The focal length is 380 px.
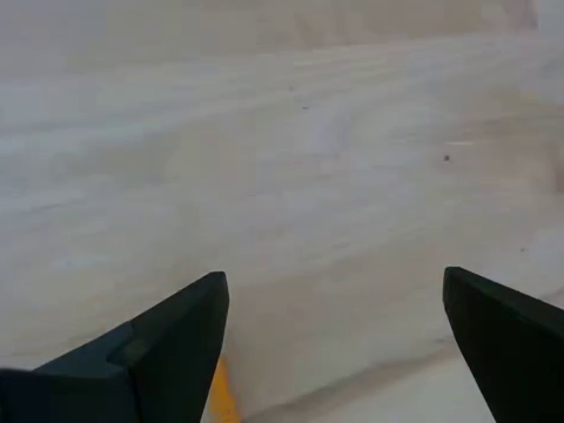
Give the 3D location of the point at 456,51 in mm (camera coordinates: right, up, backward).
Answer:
(87, 80, -187)

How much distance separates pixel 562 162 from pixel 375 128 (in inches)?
4.44

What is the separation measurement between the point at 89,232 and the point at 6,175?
32 millimetres

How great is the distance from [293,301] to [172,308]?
3.02 inches

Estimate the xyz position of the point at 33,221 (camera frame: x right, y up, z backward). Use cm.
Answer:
(-8.5, -0.3, -13.2)

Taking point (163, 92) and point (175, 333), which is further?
point (163, 92)

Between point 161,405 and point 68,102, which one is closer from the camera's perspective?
point 161,405

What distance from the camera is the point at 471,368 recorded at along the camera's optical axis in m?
0.09

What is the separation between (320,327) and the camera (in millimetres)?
152

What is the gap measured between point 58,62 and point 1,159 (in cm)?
3.9

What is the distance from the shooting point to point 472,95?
0.19 metres

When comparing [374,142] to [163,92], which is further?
[374,142]

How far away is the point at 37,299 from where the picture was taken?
0.13 meters

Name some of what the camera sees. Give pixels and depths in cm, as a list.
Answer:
- pencil [221,398]: 14.0 cm

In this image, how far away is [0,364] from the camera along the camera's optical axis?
125mm

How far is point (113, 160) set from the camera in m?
0.14

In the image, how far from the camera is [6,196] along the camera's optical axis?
0.13 meters

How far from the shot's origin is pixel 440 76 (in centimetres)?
18.2
